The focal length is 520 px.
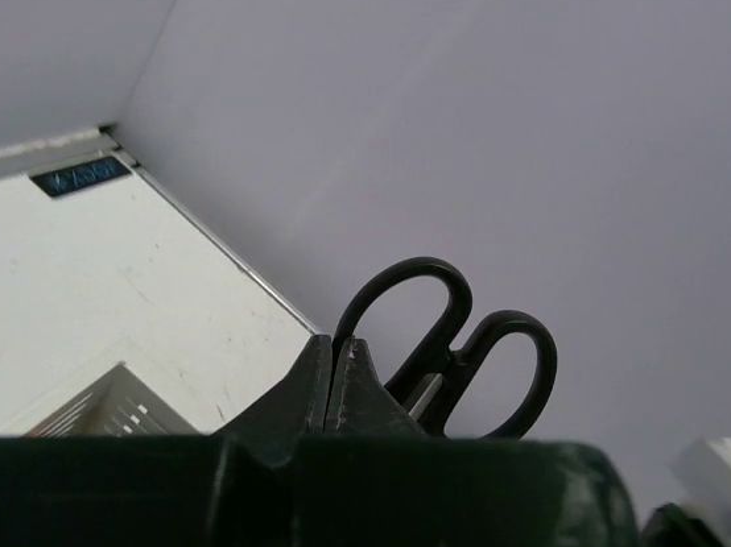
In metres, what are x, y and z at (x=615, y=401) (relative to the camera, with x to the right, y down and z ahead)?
(0.279, 0.143, 0.575)

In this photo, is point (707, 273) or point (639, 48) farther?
point (707, 273)

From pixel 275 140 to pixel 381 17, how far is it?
17.1 centimetres

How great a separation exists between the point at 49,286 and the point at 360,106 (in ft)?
1.100

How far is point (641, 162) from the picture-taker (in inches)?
18.75

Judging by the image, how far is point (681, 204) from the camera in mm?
479

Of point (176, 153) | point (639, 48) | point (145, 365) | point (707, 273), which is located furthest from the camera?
point (176, 153)

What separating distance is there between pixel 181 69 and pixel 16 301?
0.317 metres

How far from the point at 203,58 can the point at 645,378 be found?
592 mm

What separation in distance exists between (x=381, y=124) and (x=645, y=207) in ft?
0.875

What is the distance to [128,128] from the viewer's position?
24.87 inches

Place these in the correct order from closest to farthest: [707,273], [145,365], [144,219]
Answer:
[145,365], [707,273], [144,219]

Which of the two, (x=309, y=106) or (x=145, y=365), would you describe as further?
(x=309, y=106)

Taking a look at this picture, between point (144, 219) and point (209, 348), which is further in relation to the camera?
point (144, 219)

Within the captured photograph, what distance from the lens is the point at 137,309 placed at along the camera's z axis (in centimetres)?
46.5

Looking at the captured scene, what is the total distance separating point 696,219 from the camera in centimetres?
48.0

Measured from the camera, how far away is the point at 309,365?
11.8cm

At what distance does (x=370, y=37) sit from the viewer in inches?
19.99

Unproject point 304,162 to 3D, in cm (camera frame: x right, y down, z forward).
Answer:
(-6.8, -12.2, 57.8)

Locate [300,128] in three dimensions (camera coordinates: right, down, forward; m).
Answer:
(-0.071, -0.157, 0.565)

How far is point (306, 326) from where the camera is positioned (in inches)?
23.93

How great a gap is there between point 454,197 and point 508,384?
23.4 centimetres

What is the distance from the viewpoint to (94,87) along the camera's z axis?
0.552m
